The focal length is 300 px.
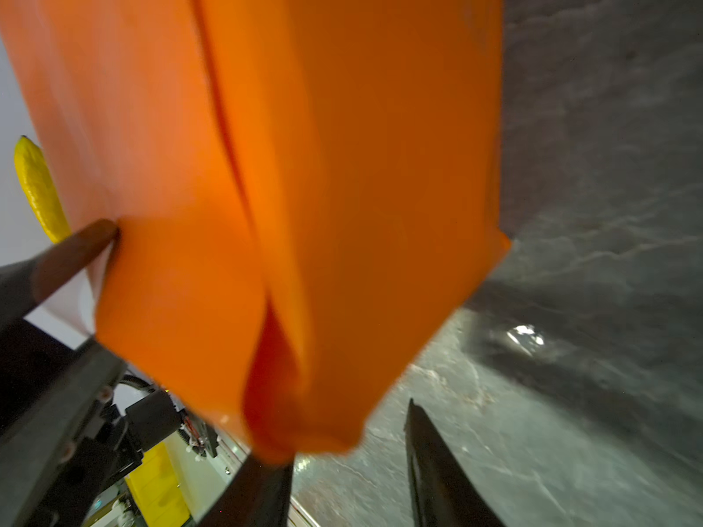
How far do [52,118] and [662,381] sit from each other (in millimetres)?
178

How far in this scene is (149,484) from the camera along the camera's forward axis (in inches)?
29.26

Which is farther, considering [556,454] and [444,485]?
[556,454]

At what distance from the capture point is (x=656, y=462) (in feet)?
0.267

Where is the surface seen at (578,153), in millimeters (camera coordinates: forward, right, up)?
(71, 55, 25)

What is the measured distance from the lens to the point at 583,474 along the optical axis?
95 millimetres

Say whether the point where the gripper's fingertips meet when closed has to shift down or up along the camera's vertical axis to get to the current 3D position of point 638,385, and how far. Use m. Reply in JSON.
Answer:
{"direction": "up", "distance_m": 0.018}

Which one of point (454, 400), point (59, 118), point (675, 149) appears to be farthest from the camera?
point (454, 400)

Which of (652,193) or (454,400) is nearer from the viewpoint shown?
(652,193)

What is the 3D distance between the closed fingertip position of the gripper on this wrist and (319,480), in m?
0.165

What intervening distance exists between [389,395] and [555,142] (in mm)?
117

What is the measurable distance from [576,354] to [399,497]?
0.129 meters

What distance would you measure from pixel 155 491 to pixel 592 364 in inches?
39.62

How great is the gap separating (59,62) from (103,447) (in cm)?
13.7

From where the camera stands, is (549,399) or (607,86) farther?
(549,399)

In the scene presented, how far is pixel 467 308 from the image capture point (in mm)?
103

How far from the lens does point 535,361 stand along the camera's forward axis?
9.4 centimetres

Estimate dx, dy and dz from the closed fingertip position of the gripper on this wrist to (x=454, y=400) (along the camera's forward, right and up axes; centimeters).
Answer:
(2.3, 4.2, -0.3)

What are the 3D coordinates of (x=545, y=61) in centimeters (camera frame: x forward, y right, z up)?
(7.0, 4.6, 4.5)

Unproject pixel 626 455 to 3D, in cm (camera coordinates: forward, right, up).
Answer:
(8.6, 7.8, -5.1)

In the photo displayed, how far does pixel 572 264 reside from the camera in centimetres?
7.9

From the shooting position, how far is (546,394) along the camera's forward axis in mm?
95

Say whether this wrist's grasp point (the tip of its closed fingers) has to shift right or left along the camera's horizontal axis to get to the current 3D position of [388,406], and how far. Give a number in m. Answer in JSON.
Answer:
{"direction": "right", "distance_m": 0.019}

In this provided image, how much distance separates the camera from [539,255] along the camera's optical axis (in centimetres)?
8.4

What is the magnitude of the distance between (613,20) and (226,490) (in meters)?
0.123

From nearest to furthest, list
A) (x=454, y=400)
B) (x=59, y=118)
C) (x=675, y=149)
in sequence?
1. (x=675, y=149)
2. (x=59, y=118)
3. (x=454, y=400)

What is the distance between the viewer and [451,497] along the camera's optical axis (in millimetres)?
62
